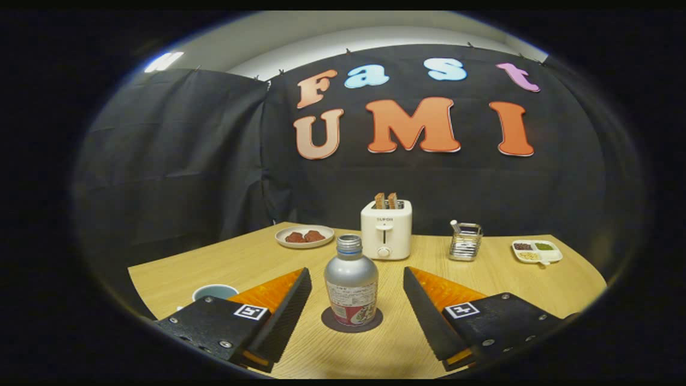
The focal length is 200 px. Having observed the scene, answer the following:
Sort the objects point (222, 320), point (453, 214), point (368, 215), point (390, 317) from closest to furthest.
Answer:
point (222, 320) → point (390, 317) → point (368, 215) → point (453, 214)

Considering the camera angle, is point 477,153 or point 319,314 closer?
point 319,314

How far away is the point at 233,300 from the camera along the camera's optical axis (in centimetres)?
8.1

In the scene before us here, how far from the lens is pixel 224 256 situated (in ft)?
1.550

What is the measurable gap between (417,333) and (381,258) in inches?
10.10

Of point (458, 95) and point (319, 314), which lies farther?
point (458, 95)

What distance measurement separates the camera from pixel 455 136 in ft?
1.919

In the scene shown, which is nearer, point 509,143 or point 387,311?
point 387,311

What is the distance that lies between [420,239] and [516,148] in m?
0.523

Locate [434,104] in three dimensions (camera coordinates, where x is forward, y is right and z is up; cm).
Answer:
(59.8, 32.9, 37.8)

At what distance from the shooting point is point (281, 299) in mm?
90

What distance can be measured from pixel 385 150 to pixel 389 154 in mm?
21

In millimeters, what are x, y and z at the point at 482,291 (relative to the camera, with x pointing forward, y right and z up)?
(259, 267, -212)

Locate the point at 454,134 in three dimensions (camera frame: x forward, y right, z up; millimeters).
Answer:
(585, 387, 242)

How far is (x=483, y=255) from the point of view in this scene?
0.397 m

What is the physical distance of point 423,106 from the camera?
61.8 centimetres

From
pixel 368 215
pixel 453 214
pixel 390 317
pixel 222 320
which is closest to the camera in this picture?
pixel 222 320

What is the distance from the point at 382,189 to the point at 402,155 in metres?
0.167

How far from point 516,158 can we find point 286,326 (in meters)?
0.793

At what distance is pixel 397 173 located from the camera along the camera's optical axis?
0.706 meters

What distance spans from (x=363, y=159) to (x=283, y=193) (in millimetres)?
459

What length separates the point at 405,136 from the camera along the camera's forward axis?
670 millimetres

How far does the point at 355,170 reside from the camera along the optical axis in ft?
2.558
